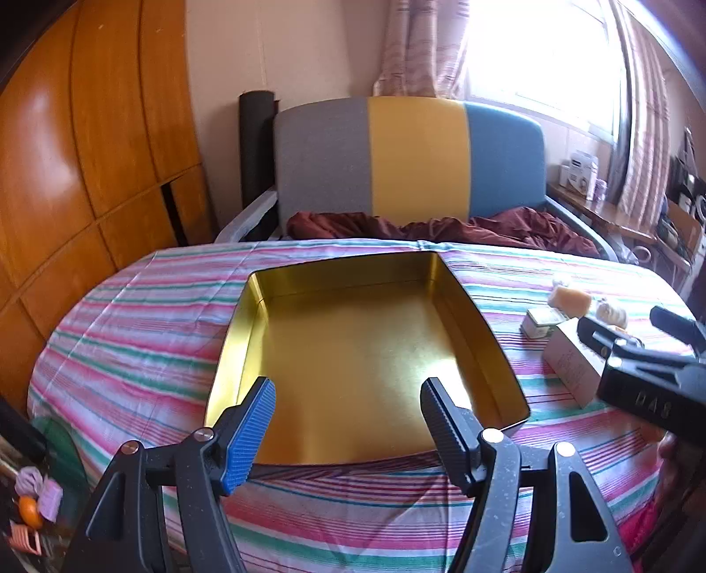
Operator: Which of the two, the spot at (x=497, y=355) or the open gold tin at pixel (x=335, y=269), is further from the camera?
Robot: open gold tin at pixel (x=335, y=269)
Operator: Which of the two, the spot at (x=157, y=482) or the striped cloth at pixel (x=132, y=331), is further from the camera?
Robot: striped cloth at pixel (x=132, y=331)
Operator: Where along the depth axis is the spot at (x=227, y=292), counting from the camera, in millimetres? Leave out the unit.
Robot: 430
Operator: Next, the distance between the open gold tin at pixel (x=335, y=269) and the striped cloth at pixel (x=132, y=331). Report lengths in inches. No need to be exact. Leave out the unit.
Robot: 15
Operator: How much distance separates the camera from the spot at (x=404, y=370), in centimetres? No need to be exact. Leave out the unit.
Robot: 29
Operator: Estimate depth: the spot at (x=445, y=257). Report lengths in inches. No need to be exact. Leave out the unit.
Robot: 18
